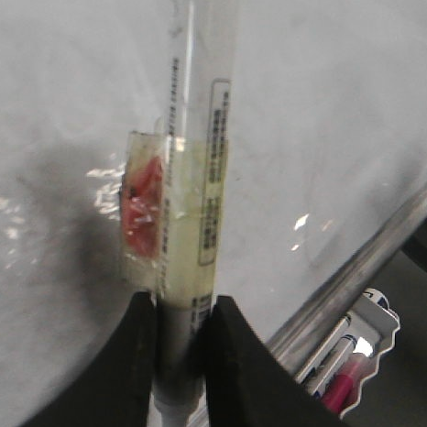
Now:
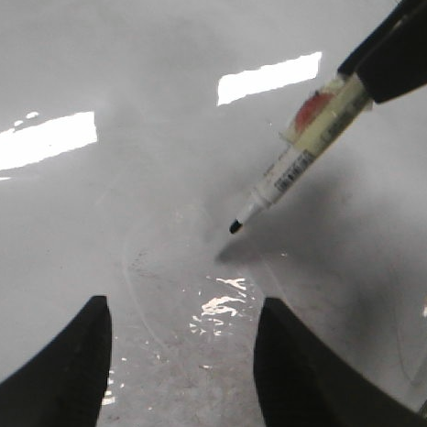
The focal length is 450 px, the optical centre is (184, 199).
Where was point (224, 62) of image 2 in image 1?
out of view
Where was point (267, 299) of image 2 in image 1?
on the gripper
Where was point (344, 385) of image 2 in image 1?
on the gripper
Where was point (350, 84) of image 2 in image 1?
moved
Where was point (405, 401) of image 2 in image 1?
[299, 283]
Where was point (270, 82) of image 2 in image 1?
out of view
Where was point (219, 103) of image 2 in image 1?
out of view
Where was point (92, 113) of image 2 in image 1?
out of view
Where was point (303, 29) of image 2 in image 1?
out of view
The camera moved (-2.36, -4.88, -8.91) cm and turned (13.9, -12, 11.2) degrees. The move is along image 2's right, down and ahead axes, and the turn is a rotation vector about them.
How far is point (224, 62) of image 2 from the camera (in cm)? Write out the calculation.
Match in image 1: out of view, so can't triangulate
Depth by eye ≈ 33.4 cm
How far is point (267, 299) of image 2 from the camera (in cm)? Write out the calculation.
Match in image 1: it moves with the camera, so can't triangulate
Depth by eye ≈ 11.8 cm
